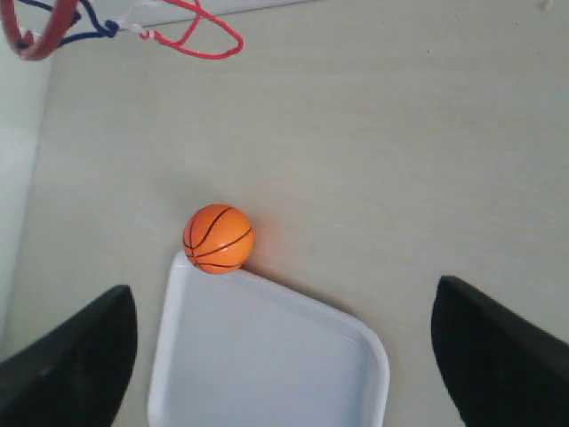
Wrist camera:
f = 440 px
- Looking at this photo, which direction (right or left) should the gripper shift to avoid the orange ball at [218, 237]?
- Right
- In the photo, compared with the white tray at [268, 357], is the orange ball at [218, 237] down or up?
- Up
